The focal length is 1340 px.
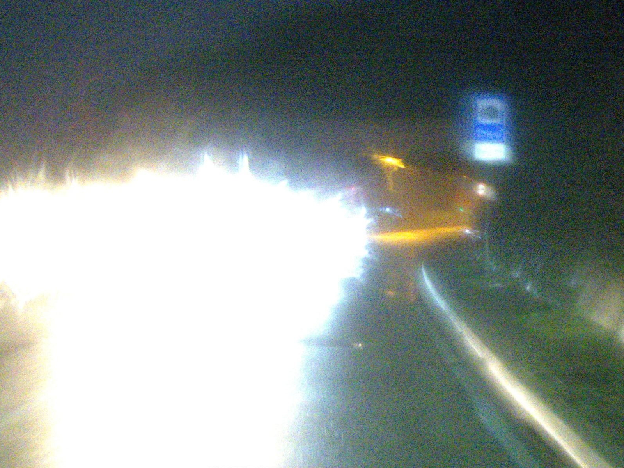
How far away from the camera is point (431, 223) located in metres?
25.8

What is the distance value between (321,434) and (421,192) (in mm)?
16769

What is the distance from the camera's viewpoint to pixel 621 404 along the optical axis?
31.7 feet

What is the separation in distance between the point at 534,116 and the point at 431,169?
2193 mm

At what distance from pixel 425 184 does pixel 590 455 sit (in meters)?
17.8

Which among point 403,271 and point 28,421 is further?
point 403,271

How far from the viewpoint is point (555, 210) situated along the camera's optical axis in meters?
25.6

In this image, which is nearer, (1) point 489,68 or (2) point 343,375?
(2) point 343,375

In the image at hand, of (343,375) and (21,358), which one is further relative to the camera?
(21,358)

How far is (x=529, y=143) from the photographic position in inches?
1004

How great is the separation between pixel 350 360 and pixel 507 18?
1324 cm

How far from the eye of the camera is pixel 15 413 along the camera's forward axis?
986cm

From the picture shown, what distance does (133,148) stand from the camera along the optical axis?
247ft

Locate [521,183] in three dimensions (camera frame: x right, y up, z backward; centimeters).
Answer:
(400, 95, -2554)

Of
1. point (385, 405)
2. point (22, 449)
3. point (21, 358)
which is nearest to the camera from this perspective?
point (22, 449)

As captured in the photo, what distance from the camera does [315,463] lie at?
8.10 metres

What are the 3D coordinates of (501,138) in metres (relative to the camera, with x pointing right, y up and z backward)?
(3.64, 1.81, -25.59)

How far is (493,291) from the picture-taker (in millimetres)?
25636

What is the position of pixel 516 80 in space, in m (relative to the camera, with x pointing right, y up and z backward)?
(3.89, 2.91, -25.46)

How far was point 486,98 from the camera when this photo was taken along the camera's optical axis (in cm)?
2553

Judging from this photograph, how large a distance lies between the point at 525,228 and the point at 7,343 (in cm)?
1347

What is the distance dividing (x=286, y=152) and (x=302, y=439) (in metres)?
68.3

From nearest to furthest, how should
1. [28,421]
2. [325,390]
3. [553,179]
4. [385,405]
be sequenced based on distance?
[28,421]
[385,405]
[325,390]
[553,179]
